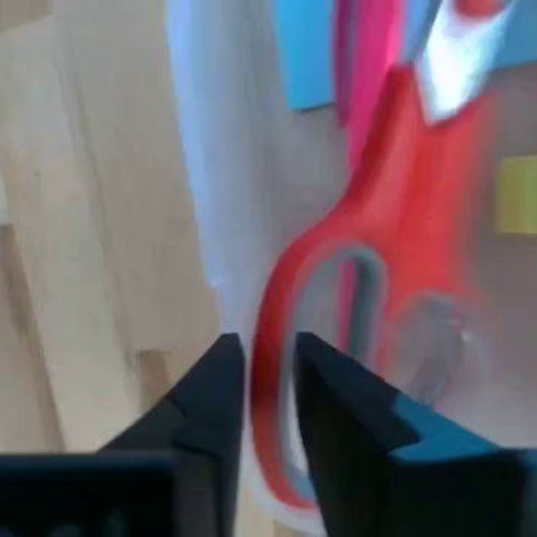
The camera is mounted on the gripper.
**Question:** What left-right shift would put the TCP in line with the pink pen at (x=367, y=61)? Roughly is fine.
**Answer:** 1 inch to the right.

